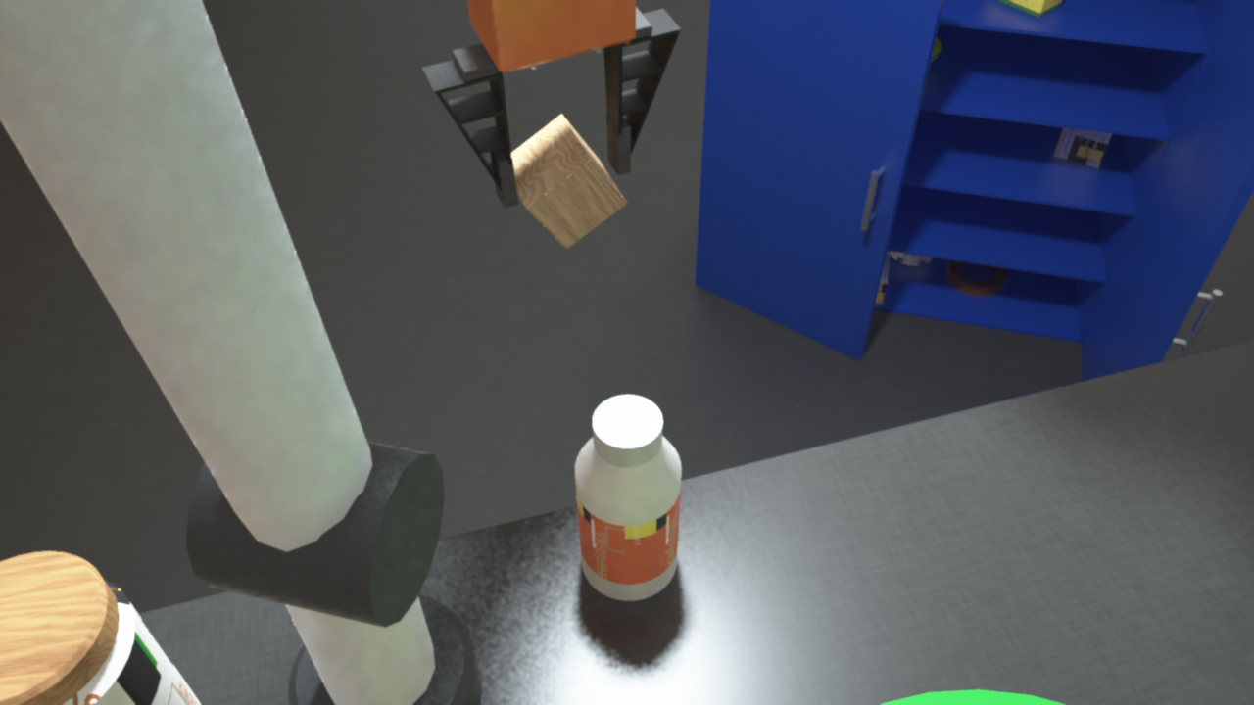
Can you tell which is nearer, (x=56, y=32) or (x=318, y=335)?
(x=56, y=32)

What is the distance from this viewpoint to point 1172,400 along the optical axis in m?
0.571

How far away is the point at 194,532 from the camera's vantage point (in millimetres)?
323

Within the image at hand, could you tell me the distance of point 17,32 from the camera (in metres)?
0.179

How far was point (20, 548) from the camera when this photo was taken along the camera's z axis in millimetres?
1497

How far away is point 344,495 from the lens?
1.018 ft

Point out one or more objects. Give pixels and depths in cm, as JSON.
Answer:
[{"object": "bottle", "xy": [628, 500], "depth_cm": 43.0}]

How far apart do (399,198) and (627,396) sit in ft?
5.813

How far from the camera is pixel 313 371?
0.897 ft

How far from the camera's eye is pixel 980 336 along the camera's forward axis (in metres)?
1.798

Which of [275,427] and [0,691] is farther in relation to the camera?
[0,691]

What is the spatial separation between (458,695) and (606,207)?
0.928 ft

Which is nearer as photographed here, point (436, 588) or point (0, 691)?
point (0, 691)

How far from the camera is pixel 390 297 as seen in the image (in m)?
1.886

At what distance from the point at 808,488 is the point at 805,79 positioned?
1.070 meters

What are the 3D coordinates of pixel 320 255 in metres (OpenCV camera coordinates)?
(-0.608, -0.193, 1.975)

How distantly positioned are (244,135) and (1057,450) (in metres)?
0.467

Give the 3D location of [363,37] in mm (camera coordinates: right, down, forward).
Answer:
(-686, -821, 2595)
